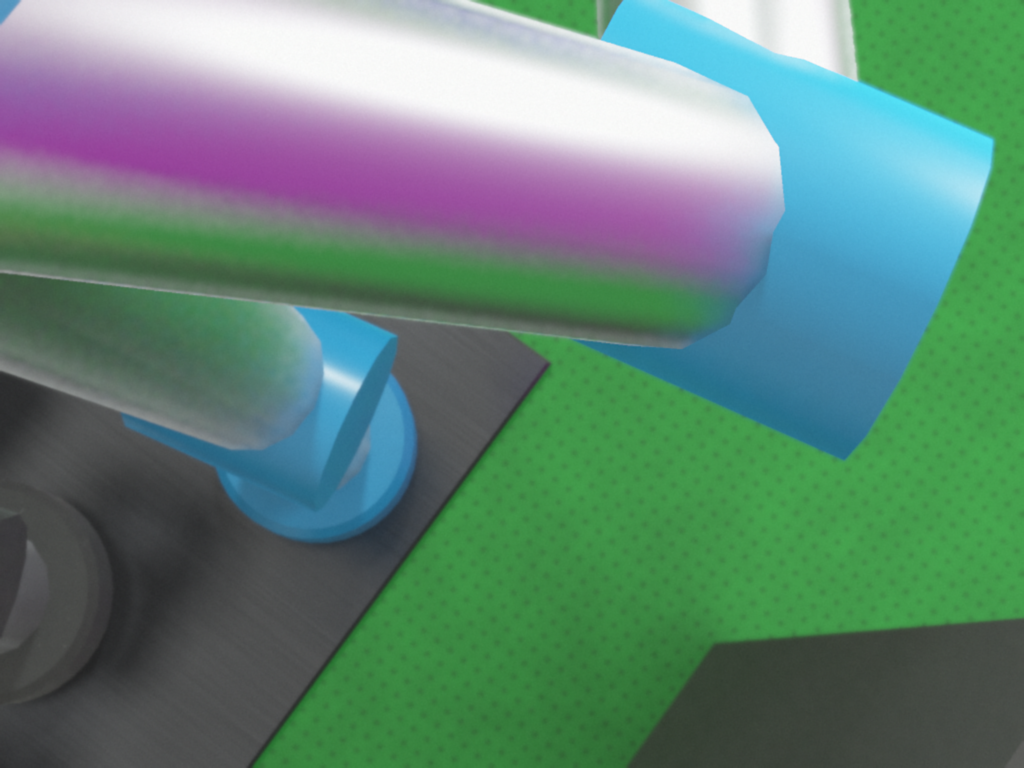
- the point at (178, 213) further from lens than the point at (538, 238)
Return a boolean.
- False
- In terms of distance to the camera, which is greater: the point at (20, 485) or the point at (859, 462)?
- The point at (859, 462)
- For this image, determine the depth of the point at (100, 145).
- About 21.5 cm
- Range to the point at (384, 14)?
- About 25.1 cm
